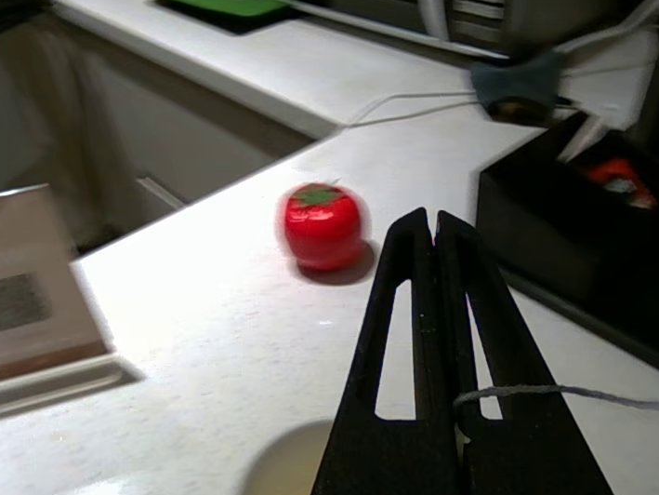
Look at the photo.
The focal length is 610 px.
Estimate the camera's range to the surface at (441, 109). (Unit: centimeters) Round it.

Approximately 77 cm.

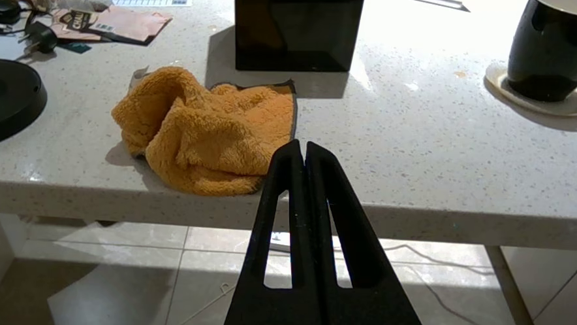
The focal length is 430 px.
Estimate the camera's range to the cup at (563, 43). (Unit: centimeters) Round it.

Approximately 43 cm.

